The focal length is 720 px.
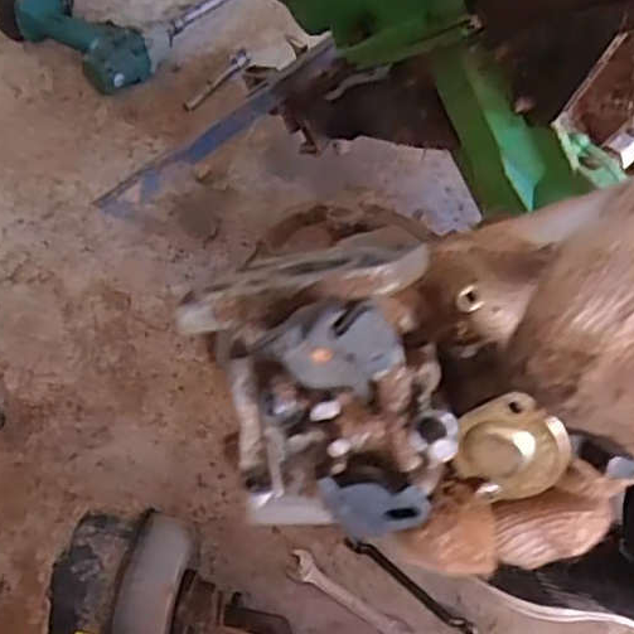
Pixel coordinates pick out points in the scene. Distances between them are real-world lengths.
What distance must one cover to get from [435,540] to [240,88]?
0.90m

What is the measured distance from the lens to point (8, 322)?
2.658ft

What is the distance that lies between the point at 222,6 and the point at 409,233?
2.258 feet

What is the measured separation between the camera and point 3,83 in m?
0.98

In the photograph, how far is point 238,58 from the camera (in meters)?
1.00

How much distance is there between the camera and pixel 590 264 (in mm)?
154

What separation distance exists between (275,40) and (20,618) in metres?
0.82

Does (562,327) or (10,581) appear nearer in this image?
(562,327)

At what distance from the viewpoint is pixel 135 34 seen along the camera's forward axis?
3.133 ft

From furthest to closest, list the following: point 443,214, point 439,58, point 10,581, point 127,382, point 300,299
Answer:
point 443,214 > point 127,382 > point 10,581 > point 439,58 > point 300,299

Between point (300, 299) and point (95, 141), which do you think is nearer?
point (300, 299)

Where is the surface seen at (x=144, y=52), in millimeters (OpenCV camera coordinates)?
(-231, -353, 953)

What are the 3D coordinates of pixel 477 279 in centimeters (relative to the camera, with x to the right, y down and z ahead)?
(4.5, -1.1, 20.5)

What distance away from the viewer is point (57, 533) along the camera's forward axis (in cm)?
69.1

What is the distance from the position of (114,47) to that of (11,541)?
632 millimetres

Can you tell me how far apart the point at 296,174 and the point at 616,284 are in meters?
0.80

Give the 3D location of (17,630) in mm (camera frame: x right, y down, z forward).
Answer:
(-277, 290, 644)

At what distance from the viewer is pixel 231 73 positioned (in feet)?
3.25

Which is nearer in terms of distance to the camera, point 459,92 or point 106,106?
point 459,92

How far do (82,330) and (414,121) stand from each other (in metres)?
0.43

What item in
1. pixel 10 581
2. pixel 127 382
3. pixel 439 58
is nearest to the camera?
pixel 439 58

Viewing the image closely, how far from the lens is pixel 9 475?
0.73 m

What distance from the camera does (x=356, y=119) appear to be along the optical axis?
74.1 centimetres
